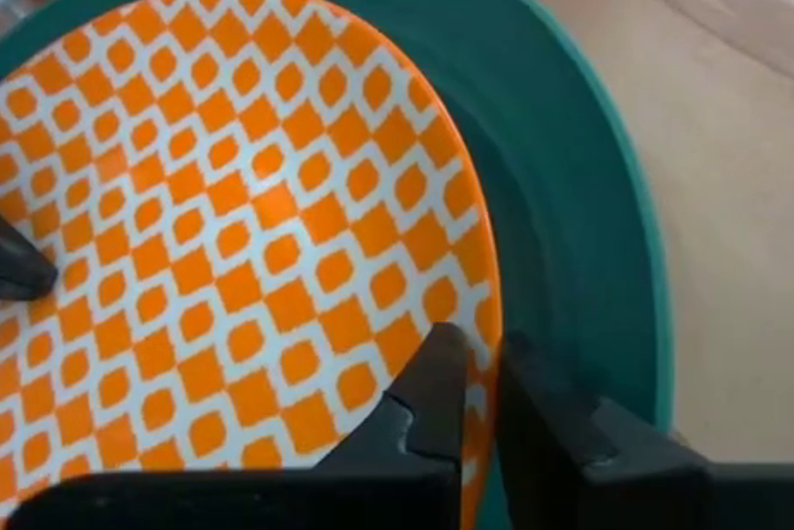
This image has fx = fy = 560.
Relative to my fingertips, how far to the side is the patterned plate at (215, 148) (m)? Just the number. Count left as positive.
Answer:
+0.076
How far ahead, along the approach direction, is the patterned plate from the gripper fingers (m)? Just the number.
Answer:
0.063
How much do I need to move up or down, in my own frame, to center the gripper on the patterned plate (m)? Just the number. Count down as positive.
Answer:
-0.028
